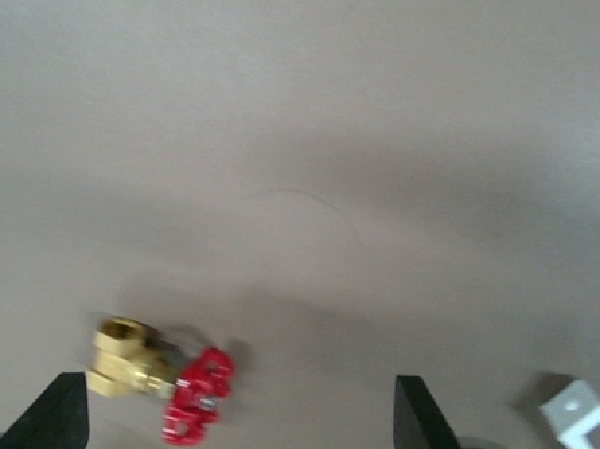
The estimated depth of the red handle located at x=197, y=391 from the camera is 24.6 centimeters.
The distance between the camera and the spot at x=596, y=316 comes out to 27.2 centimeters.
The straight-line distance between the red handle located at x=197, y=391 and the spot at x=19, y=335 is 12.3 centimeters.
Looking at the spot at x=19, y=335 and the spot at x=450, y=62, the one further back is the spot at x=19, y=335.
Straight-line distance, the spot at x=532, y=301 to the spot at x=596, y=316: 3.3 centimeters.
